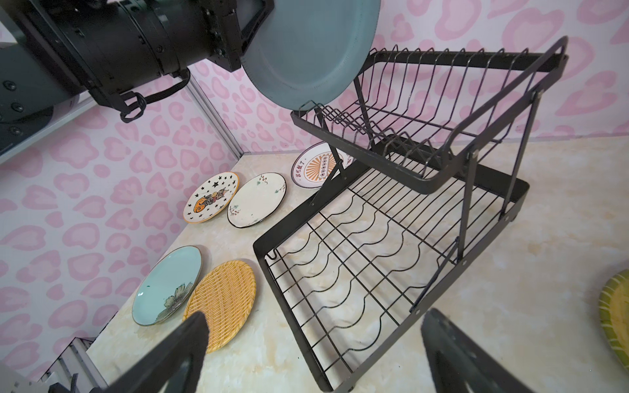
1. Going by depth from the camera, is pixel <241, 182> the nearer one relative to pixel <467, 272>?
No.
2. If I drew a straight line from pixel <298, 45> to pixel <467, 272>, how long would it be?
Roughly 416 mm.
3. What's the camera's distance to pixel <358, 180>?
Roughly 536 mm.
